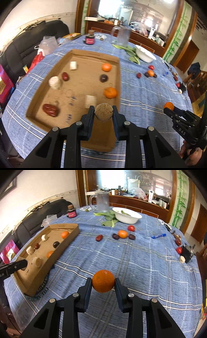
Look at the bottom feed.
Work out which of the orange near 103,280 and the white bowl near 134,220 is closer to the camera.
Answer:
The orange.
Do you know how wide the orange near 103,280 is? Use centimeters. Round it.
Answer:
3 cm.
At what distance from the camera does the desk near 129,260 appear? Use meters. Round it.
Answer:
0.21 m.
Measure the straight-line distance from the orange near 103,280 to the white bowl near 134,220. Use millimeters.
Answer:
333 mm.
